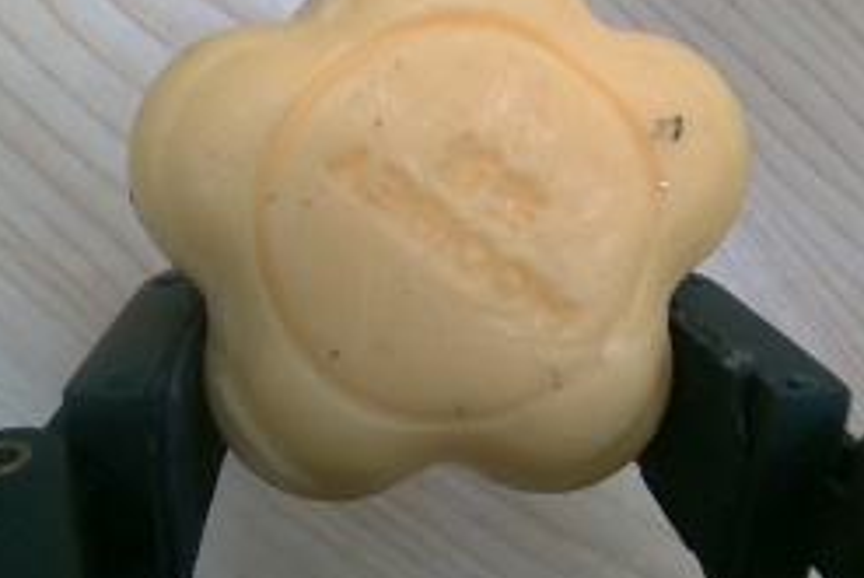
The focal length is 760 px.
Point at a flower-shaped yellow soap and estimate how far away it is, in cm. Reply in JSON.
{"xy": [438, 162], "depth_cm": 6.7}
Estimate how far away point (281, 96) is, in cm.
6.8
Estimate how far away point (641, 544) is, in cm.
16.0
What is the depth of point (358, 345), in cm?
7.1
